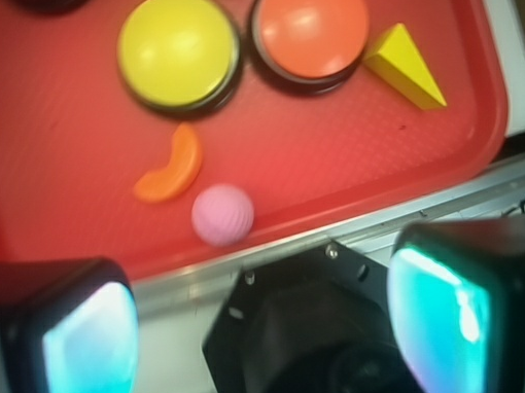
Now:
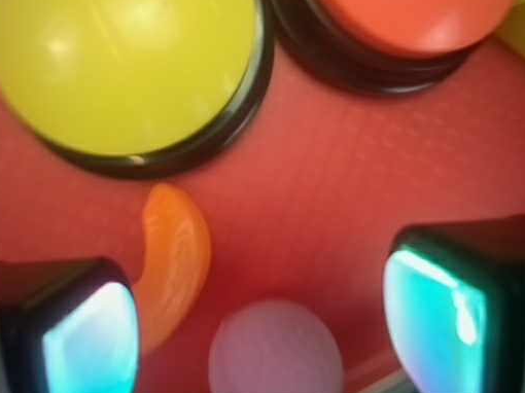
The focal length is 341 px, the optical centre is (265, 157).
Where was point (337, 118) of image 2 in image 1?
[274, 104]
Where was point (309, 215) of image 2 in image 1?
[253, 151]
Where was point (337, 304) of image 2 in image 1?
[262, 200]
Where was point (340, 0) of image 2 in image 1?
[268, 49]
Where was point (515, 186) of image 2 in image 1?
[375, 156]
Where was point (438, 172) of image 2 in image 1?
[327, 140]
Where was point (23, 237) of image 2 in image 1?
[112, 140]
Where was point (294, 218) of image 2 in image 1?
[246, 151]
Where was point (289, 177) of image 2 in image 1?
[246, 130]
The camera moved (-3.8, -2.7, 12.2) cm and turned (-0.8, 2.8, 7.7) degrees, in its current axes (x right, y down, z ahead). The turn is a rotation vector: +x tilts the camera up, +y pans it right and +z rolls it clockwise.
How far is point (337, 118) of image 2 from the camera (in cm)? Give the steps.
In image 1: (274, 104)
Lens distortion: small
Without the rotation = (274, 104) rotated by (0.8, -2.8, -7.7) degrees = (250, 99)
Disparity in x = 250 - 337 = -87 px
Pixels from centre = 250 - 265 = -15 px
Depth = (focal length * move right - pixels from centre * move ahead) / disparity = (341 * (-3.8) - (-15) * 12.2) / (-87) = (-1295.8 - (-183)) / (-87) = -1112.8 / (-87) = 12.8 cm
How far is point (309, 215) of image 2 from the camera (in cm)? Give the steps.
In image 1: (253, 151)
Lens distortion: small
Without the rotation = (253, 151) rotated by (0.8, -2.8, -7.7) degrees = (235, 149)
Disparity in x = 235 - 309 = -74 px
Pixels from centre = 235 - 265 = -30 px
Depth = (focal length * move right - pixels from centre * move ahead) / disparity = (341 * (-3.8) - (-30) * 12.2) / (-74) = (-1295.8 - (-366)) / (-74) = -929.8 / (-74) = 12.6 cm
